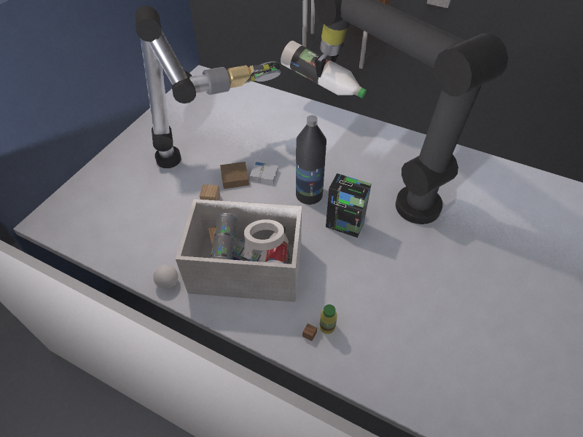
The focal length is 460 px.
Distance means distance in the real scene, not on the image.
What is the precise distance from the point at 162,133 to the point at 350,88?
2.079ft

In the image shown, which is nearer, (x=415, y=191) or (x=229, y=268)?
(x=229, y=268)

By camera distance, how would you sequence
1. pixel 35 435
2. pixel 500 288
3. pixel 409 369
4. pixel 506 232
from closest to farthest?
1. pixel 409 369
2. pixel 500 288
3. pixel 506 232
4. pixel 35 435

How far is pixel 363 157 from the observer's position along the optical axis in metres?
1.612

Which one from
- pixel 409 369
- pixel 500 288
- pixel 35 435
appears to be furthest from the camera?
pixel 35 435

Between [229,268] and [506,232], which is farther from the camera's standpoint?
[506,232]

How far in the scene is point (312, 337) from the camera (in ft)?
3.822

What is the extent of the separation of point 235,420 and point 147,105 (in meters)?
1.227

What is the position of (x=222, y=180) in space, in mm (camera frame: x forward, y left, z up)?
(1502, 225, 123)

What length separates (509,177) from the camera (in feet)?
5.079

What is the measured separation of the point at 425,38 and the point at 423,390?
840 millimetres

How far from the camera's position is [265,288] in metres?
1.211

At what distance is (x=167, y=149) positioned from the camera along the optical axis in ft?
5.008

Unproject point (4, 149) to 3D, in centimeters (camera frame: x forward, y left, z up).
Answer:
(129.9, 81.2, 19.5)

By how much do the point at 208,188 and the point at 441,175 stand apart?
2.315 ft

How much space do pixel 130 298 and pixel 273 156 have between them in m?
0.895

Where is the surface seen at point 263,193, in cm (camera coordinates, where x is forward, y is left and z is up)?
(150.8, 9.2, 8.3)

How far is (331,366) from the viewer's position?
3.742ft

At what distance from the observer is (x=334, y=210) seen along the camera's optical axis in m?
1.342

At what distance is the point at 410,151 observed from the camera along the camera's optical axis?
163.2 centimetres

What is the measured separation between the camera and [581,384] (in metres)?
1.110

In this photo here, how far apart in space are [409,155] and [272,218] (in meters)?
0.617

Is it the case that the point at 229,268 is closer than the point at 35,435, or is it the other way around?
the point at 229,268
